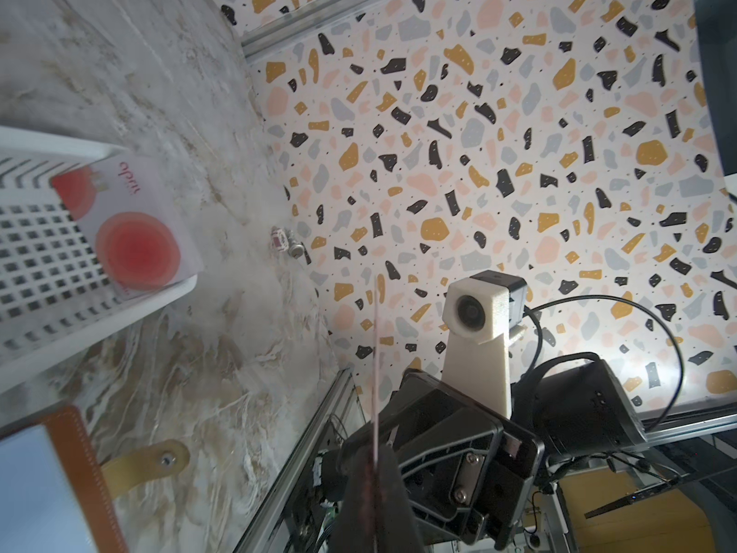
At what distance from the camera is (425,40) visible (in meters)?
0.707

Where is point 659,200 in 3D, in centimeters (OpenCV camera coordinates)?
(64.0, -15.5, 67.5)

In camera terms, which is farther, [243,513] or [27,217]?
[243,513]

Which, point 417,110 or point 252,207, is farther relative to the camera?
point 417,110

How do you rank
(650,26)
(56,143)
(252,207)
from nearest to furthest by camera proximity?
(56,143)
(252,207)
(650,26)

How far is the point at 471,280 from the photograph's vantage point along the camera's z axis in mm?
193

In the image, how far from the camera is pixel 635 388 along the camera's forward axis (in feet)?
2.268

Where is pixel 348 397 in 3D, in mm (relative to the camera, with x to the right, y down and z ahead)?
(-45, 254, 687)

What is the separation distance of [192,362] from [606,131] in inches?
34.34

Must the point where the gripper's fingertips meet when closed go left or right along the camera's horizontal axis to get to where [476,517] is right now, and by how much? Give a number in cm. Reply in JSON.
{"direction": "right", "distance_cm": 6.1}

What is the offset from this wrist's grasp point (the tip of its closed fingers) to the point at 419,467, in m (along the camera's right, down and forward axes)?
(0.025, 0.036, 0.061)

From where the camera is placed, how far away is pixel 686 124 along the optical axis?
2.182 ft

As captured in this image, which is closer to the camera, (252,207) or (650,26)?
(252,207)

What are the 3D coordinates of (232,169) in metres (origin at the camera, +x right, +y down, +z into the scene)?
(-0.201, -0.146, 0.473)

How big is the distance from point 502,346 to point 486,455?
0.059m

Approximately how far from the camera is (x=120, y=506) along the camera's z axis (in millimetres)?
196

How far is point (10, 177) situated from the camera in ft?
0.624

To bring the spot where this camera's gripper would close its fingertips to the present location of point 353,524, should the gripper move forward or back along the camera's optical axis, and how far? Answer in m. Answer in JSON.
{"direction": "back", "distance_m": 0.028}

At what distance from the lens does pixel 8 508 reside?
14.3 centimetres

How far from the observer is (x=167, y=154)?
34.4 centimetres

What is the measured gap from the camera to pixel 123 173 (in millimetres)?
219

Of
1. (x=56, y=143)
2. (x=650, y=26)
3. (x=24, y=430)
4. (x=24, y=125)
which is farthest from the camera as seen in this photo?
(x=650, y=26)

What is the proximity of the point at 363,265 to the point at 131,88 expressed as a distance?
1.677 ft

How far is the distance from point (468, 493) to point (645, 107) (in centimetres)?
86.6

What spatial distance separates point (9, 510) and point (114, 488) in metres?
0.056

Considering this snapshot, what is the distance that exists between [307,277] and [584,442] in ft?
1.769

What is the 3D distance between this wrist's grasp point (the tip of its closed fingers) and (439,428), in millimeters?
89
